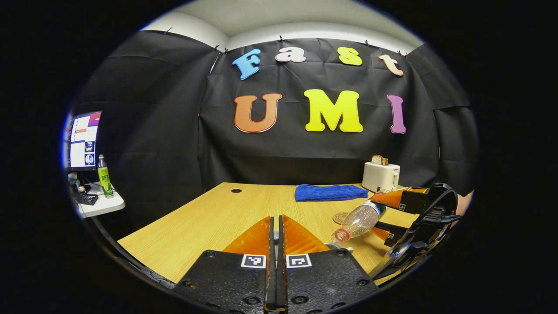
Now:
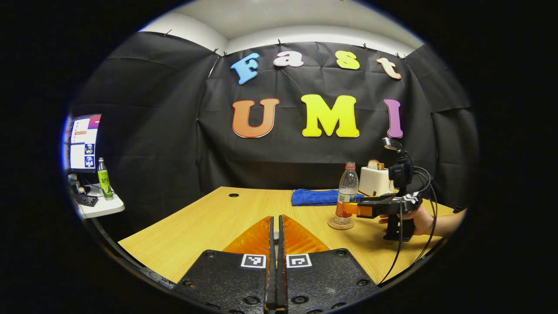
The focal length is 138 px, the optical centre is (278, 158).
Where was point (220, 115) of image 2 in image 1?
[222, 111]
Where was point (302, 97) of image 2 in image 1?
[305, 92]
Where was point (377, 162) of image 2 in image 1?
[381, 158]
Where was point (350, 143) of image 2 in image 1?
[353, 138]
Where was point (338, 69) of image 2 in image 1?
[341, 65]
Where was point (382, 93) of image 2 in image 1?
[385, 89]
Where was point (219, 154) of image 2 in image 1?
[222, 150]
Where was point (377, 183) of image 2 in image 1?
[381, 178]
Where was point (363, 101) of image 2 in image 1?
[366, 97]
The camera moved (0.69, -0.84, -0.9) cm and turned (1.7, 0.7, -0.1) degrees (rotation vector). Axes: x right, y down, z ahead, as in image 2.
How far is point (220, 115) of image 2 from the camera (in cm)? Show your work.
In image 1: (222, 111)
Lens distortion: too large to triangulate
Depth by eye ≈ 81.9 cm
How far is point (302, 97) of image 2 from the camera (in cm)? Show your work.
In image 1: (305, 92)
Lens distortion: too large to triangulate
Depth by eye ≈ 74.8 cm
